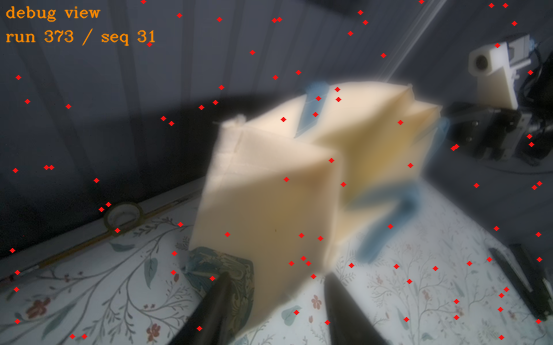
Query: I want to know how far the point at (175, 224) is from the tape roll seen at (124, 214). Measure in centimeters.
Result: 6.7 cm
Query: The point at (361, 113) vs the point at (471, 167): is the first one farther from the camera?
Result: no
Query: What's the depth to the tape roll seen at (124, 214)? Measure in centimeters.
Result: 27.0 cm
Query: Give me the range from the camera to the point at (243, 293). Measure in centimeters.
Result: 14.6 cm
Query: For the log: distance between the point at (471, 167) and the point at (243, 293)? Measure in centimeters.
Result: 81.6 cm
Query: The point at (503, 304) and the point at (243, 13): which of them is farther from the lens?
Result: the point at (503, 304)
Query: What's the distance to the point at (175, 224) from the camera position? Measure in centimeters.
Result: 28.5 cm
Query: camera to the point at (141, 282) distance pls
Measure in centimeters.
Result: 23.2 cm
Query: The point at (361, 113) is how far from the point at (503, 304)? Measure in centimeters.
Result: 56.1 cm
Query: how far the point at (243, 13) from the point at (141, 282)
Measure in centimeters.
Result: 31.8 cm
